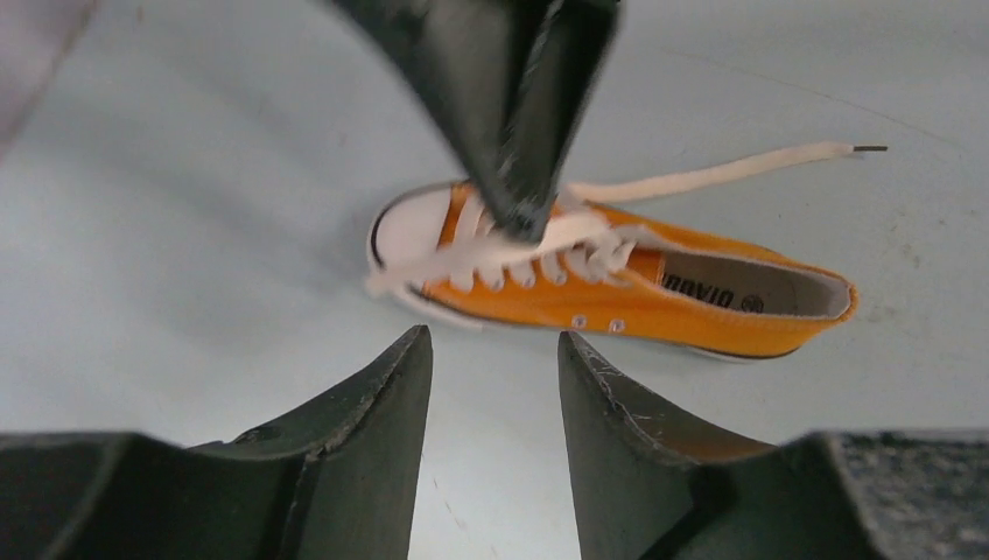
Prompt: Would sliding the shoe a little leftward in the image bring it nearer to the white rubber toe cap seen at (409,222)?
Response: yes

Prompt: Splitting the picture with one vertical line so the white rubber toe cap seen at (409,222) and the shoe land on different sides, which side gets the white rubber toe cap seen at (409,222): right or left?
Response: left

